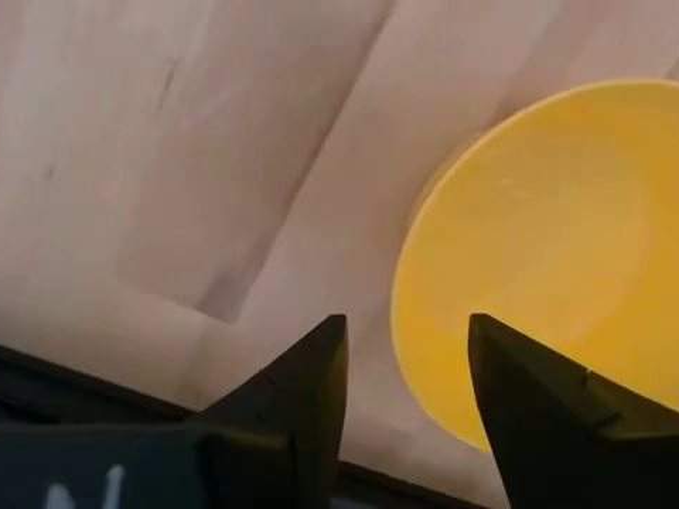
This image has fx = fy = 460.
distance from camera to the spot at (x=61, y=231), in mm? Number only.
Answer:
162
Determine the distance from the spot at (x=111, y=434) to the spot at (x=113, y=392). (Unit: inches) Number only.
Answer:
6.6
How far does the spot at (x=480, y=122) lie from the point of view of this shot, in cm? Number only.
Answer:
15.8
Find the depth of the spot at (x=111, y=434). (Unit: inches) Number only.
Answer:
1.4
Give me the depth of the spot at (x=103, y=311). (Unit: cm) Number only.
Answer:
17.5
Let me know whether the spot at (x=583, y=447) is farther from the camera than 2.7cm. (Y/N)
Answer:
Y.
